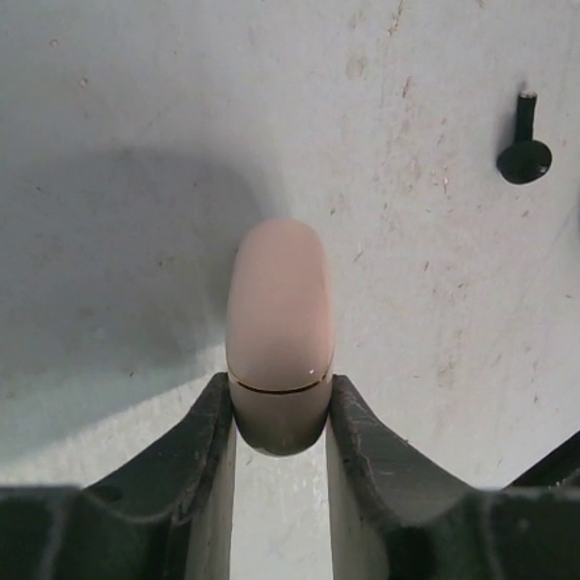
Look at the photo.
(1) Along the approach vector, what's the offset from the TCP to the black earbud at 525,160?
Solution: 8.8 cm more.
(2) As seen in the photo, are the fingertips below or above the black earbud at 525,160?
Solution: In the photo, the fingertips are below the black earbud at 525,160.
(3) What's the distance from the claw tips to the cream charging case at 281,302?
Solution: I estimate 4.4 cm.
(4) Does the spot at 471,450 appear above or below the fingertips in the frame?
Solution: In the frame, the spot at 471,450 is below the fingertips.
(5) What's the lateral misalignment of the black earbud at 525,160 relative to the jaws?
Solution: Approximately 8.4 cm to the right.
